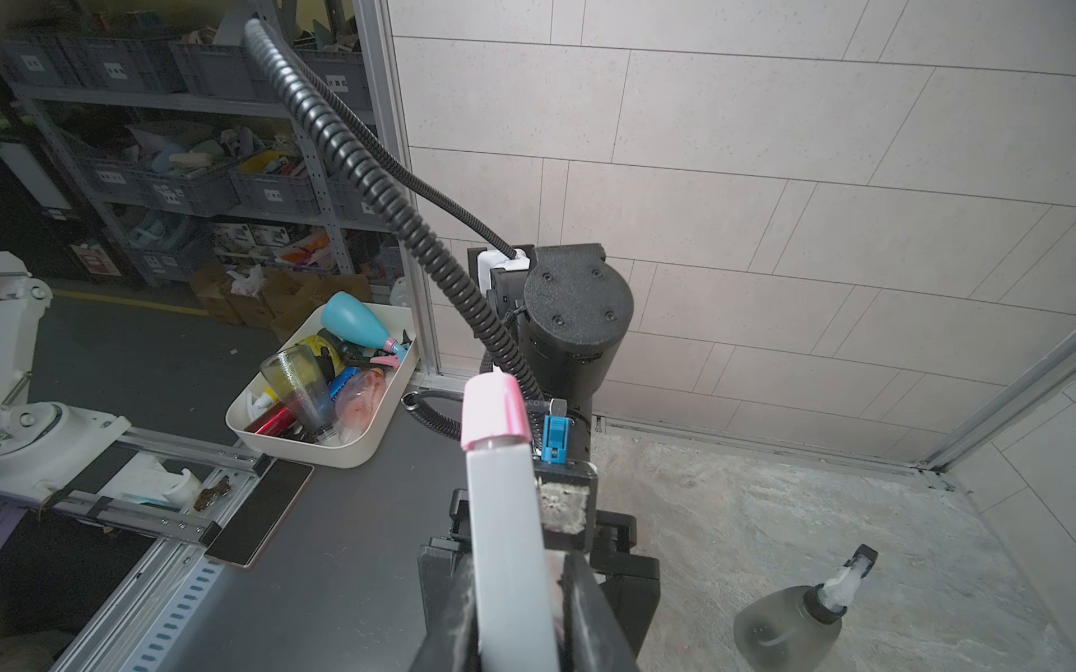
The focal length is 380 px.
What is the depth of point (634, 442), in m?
0.730
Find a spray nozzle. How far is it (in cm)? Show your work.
Location: (838, 589)
Edges: (825, 606), (876, 552)
Apparent size = √((876 − 825)² + (606 − 552)²) = 74 px
True size ≈ 7.5 cm
Distance from the camera = focal length × true size ÷ apparent size = 380 × 7.5 ÷ 74 = 38.5 cm
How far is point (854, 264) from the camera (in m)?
0.554
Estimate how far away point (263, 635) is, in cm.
49.5
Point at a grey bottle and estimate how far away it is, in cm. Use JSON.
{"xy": [786, 631], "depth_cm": 43.8}
